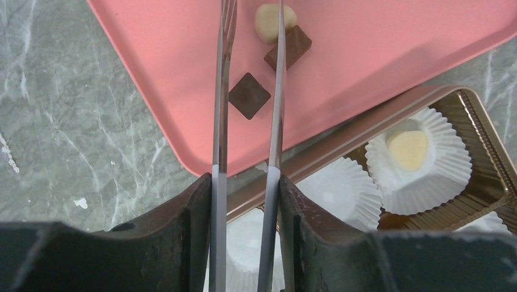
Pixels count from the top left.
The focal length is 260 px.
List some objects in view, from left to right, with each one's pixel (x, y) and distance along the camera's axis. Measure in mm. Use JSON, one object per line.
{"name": "white paper cup liner", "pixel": [244, 233], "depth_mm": 248}
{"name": "brown chocolate square", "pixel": [247, 96], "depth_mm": 208}
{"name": "round cream candy", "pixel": [266, 16], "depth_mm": 198}
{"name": "brown chocolate square", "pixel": [297, 42], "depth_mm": 205}
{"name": "white paper cup liner", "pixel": [342, 188], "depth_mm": 224}
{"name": "pink tray", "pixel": [362, 55], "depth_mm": 215}
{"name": "white paper cup liner", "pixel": [445, 171], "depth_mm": 218}
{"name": "white paper cup liner", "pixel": [489, 222], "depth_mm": 222}
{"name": "brown plastic box", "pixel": [491, 186], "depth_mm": 194}

